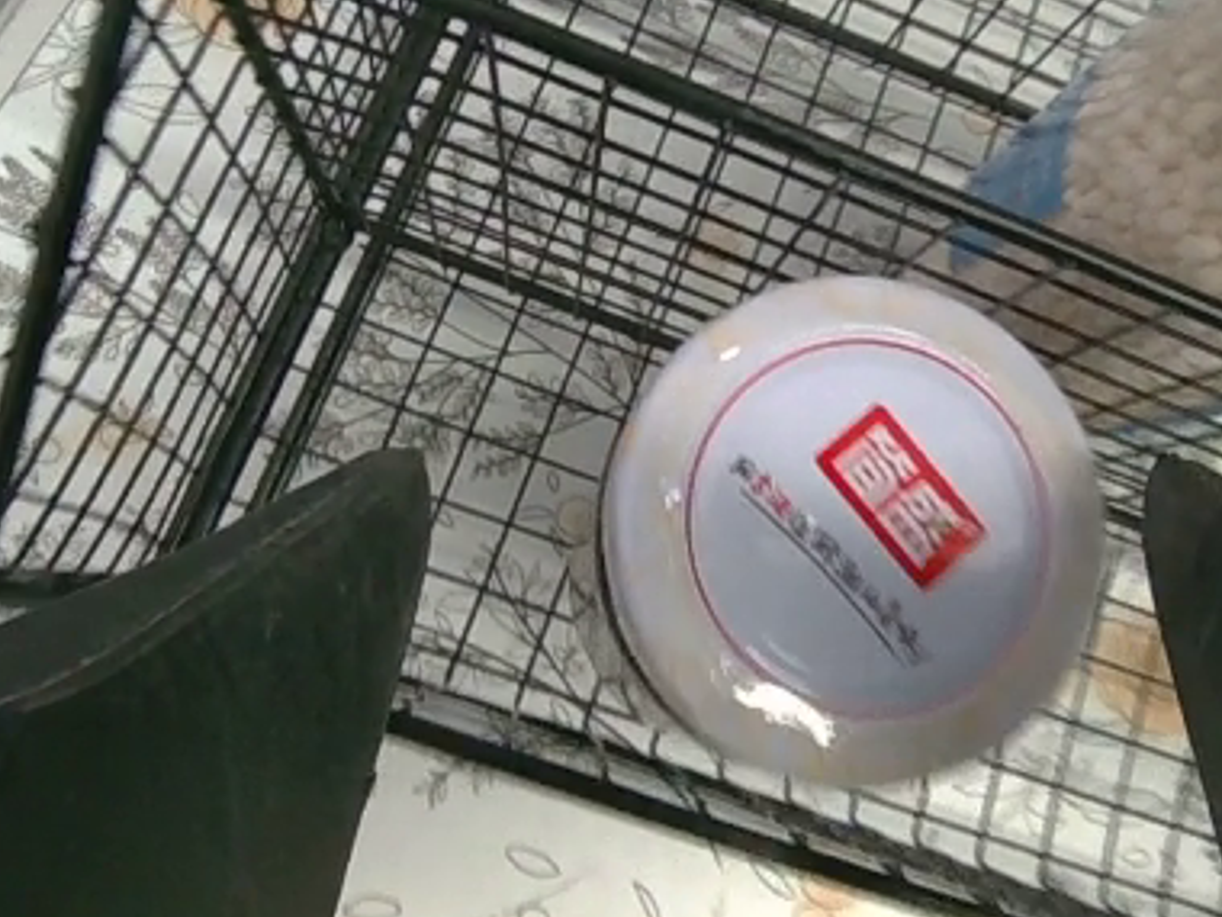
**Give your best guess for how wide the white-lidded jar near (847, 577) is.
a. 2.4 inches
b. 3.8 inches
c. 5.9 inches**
a

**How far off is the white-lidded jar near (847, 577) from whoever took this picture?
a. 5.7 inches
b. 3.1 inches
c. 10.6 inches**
a

